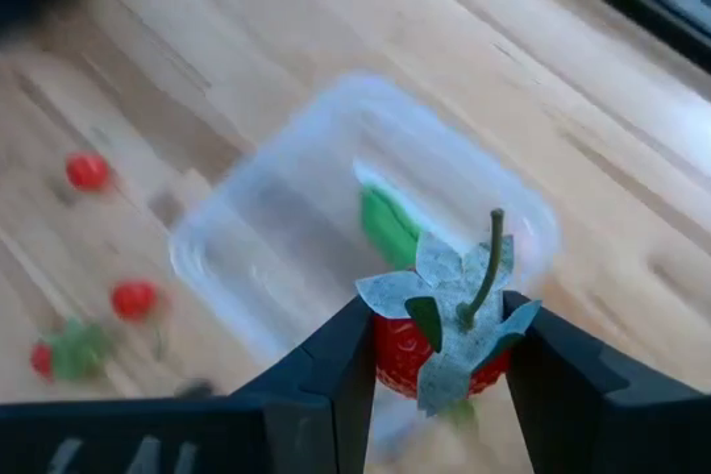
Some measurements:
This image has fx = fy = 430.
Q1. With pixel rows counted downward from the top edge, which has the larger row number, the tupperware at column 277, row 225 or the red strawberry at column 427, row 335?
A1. the red strawberry

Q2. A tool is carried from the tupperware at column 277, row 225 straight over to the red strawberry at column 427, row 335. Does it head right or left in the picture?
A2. right

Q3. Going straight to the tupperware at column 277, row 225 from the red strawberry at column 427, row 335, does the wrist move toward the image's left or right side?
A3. left

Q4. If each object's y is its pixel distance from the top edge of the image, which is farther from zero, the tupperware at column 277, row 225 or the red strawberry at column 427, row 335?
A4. the red strawberry

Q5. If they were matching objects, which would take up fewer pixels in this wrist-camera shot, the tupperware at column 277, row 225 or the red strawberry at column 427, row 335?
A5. the tupperware

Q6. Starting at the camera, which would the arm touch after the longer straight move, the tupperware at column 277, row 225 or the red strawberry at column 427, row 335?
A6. the tupperware

